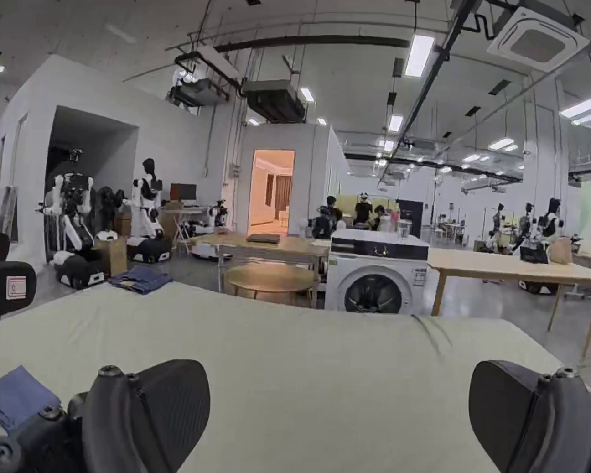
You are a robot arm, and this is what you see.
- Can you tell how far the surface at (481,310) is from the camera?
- 2.45 m
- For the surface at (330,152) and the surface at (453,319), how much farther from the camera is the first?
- 5.65 m
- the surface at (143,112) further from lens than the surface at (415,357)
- yes
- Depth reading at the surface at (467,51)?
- 4.27 m
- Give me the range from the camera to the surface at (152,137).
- 4.75 m
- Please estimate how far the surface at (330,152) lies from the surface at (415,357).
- 6.48 m
